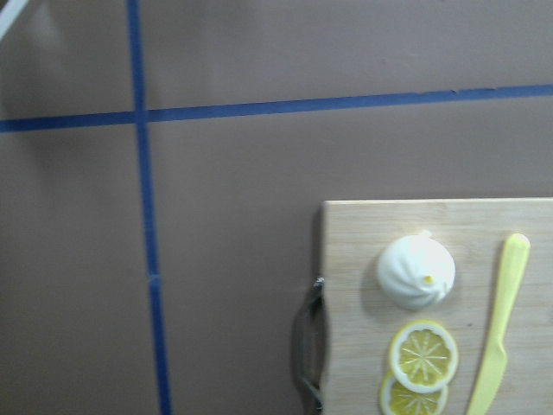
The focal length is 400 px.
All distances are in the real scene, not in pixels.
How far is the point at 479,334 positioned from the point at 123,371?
0.303 meters

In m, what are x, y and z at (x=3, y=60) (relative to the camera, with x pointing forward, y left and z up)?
(0.320, 0.220, 0.120)

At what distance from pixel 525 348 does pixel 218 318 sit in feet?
0.870

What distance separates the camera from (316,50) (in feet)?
1.101

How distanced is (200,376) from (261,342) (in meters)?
0.060

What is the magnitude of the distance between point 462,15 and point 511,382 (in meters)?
0.318

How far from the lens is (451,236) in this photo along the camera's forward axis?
335 mm

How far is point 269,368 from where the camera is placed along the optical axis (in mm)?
348

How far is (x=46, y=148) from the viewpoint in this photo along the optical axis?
32.6 cm

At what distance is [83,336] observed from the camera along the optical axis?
13.24 inches

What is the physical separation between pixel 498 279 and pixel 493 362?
71 millimetres

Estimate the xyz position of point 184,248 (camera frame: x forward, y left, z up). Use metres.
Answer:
(0.338, 0.078, -0.032)

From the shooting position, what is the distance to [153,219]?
0.335 metres

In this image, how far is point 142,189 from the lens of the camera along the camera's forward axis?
1.092 feet

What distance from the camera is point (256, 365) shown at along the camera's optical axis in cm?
34.7

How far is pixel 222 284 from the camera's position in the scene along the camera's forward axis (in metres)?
0.341

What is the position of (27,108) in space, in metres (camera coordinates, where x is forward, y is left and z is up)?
(0.323, 0.202, 0.082)

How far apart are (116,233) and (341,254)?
18.7cm
